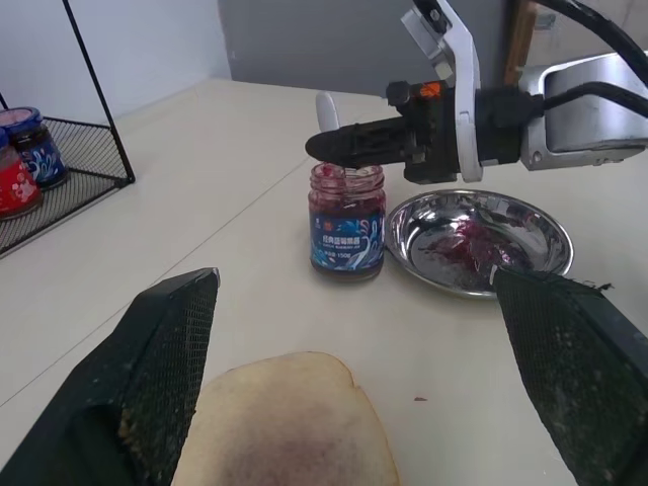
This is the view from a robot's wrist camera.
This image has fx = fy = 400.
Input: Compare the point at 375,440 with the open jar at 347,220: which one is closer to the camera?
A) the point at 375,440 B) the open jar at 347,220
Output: A
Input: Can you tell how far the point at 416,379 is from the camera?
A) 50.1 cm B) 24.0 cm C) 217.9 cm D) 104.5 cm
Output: B
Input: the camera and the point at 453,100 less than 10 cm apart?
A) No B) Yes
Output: A
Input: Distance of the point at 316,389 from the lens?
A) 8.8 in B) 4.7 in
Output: A
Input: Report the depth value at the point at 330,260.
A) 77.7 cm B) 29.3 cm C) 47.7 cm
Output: B
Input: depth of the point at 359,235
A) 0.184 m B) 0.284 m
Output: B
